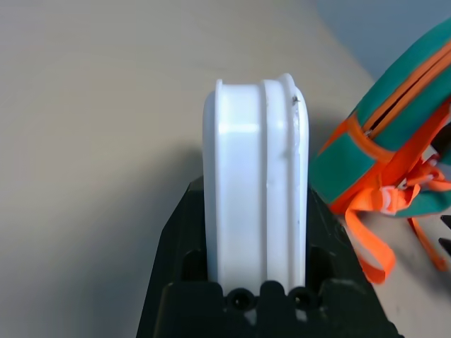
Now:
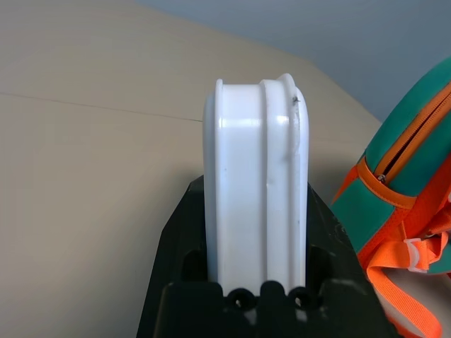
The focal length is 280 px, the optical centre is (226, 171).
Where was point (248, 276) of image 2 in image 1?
moved
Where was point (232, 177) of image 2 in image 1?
moved
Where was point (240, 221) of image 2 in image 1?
moved
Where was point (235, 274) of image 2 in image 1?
moved
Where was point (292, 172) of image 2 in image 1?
moved
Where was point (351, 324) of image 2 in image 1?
on the gripper
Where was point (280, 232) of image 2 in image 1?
moved
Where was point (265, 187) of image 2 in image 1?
moved
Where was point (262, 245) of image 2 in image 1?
moved
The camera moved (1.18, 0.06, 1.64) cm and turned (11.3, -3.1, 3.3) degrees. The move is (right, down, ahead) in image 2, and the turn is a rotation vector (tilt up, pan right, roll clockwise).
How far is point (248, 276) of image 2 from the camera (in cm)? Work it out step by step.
In image 1: it moved, so can't triangulate
Depth by eye ≈ 7.5 cm
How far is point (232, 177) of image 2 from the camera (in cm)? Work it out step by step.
In image 1: it moved, so can't triangulate
Depth by eye ≈ 7.6 cm
